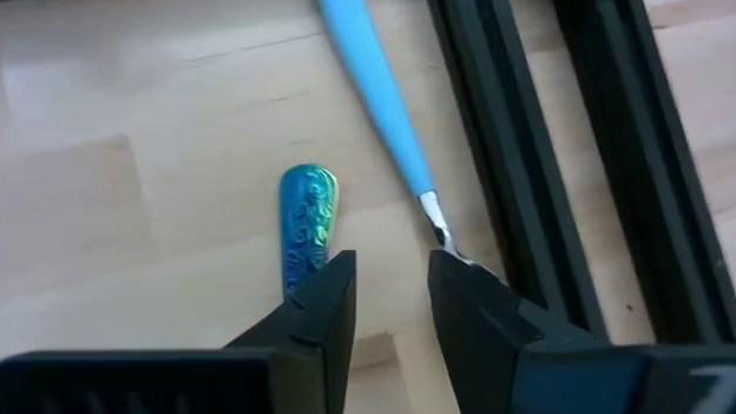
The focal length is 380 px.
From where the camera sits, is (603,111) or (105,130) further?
(603,111)

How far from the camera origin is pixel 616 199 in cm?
15.4

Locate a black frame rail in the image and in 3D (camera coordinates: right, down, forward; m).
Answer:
(544,149), at (0.065, -0.021, 0.142)

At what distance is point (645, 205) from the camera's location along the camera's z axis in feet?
0.486

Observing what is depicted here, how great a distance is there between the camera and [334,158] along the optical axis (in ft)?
0.473

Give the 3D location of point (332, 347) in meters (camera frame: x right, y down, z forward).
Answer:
(-0.006, 0.023, 0.064)

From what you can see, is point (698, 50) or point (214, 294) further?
point (698, 50)

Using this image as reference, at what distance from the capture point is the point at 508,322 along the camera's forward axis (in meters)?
0.067

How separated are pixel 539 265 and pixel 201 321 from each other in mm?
120

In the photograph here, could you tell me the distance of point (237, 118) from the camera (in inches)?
5.51

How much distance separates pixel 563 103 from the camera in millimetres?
157

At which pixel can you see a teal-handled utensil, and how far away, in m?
(373,96), 0.144 m

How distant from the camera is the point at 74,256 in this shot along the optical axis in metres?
0.127

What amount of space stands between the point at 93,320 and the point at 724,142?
9.96 inches

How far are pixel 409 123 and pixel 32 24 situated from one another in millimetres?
137

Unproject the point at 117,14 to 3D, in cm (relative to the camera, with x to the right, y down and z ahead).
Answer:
(-9.1, -6.9, 13.8)

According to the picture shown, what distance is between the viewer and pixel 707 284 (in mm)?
145

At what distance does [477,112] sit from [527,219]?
0.144 feet
